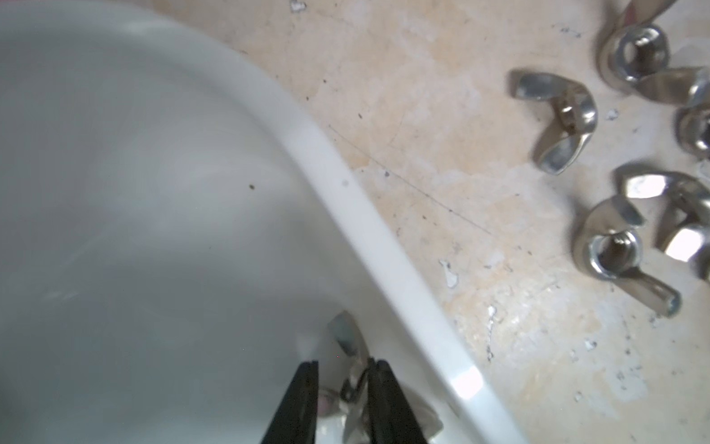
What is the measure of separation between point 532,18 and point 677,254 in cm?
9.3

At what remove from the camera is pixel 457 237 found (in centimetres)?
10.9

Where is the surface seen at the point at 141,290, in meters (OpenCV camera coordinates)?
(-0.075, 0.022, 0.106)

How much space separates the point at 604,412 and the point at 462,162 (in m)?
0.101

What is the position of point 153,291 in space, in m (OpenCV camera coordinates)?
(-0.070, 0.022, 0.106)

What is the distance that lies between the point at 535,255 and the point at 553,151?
3.5 cm

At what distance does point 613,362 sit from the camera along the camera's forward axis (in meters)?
0.115

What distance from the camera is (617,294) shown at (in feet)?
0.370

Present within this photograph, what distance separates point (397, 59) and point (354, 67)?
15 mm

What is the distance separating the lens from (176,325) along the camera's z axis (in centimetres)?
10.7

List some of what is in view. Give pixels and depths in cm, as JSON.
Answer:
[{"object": "wing nut", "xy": [344, 337], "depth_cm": 10.8}]

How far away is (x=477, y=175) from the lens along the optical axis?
108mm

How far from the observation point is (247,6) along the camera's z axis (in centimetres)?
10.1

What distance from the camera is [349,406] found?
107 millimetres

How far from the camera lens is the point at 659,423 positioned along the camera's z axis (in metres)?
0.117
